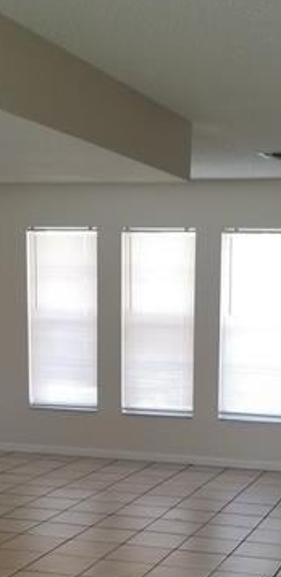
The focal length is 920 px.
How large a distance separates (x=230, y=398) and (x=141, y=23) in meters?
4.54

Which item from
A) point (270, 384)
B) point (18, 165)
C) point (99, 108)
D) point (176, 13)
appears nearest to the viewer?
point (176, 13)

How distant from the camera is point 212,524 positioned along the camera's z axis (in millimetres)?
5461

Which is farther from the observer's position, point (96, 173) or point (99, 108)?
point (96, 173)

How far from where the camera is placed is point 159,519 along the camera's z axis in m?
5.56

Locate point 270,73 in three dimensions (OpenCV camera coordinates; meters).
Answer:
(0.52, -0.84, 3.77)

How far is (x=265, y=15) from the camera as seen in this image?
3.01m

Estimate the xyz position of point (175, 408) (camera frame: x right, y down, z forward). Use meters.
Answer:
(0.28, 0.98, 7.44)

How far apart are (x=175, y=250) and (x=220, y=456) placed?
66.8 inches

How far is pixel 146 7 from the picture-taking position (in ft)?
9.78

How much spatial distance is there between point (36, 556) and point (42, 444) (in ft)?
9.89

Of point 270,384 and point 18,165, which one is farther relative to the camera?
point 270,384

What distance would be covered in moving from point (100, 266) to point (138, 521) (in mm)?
2602

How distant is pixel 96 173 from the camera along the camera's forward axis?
16.7 ft

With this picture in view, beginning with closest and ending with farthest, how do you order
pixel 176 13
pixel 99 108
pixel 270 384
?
pixel 176 13 < pixel 99 108 < pixel 270 384

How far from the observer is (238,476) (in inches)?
273

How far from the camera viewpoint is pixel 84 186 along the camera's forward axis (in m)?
7.59

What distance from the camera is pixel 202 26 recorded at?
3.17 meters

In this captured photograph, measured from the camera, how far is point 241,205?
722cm

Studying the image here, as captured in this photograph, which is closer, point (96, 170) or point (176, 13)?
point (176, 13)

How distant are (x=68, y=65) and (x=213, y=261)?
3755mm

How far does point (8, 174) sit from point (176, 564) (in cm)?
244

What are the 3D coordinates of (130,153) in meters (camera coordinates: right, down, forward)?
(-0.05, -0.61, 4.34)
